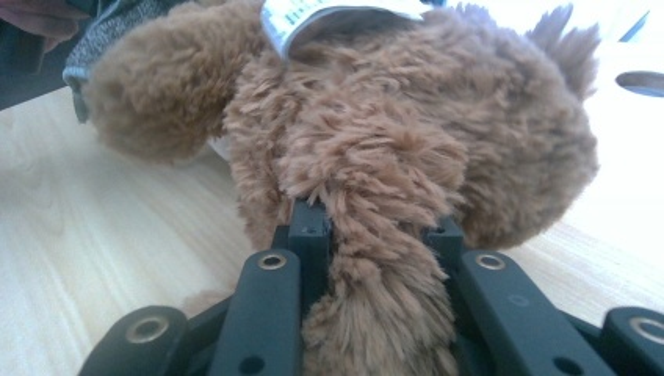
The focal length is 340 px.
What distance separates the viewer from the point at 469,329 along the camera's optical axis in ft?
0.22

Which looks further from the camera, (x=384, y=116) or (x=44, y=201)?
(x=44, y=201)

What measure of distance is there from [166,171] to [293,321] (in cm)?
26.0

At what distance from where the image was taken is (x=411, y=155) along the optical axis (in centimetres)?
8.3

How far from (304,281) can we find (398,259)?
22 millimetres

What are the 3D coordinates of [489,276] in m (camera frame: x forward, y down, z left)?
(0.066, 0.017, -0.031)

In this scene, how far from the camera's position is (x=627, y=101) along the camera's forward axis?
27.8 centimetres

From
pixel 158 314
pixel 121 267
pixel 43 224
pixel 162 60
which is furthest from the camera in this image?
pixel 43 224

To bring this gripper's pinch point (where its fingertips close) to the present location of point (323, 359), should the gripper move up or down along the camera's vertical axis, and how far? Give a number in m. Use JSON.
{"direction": "down", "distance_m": 0.029}

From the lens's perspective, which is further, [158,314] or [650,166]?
[650,166]

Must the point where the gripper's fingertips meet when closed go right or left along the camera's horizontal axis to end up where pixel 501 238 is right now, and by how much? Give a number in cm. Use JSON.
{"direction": "right", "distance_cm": 4.5}

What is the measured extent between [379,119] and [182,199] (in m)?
0.21

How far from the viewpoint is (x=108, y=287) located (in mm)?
200

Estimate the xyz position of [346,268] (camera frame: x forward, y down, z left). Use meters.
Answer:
(0.075, 0.018, -0.003)

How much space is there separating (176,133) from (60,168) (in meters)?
0.23

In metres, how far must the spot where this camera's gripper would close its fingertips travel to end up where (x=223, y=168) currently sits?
0.19

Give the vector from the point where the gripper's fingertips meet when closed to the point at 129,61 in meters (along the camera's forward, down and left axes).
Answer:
(0.013, -0.053, 0.084)

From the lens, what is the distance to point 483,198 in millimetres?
96

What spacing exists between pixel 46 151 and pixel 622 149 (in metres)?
0.49

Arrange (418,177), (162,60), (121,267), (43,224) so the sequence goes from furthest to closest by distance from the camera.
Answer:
1. (43,224)
2. (121,267)
3. (162,60)
4. (418,177)

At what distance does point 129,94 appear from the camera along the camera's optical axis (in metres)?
0.12

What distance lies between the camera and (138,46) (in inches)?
5.00

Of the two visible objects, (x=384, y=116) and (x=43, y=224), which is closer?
(x=384, y=116)

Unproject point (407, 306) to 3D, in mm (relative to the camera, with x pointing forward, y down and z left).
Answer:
(72, 25, -16)

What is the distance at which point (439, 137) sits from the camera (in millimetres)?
86

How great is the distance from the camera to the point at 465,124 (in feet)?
0.29
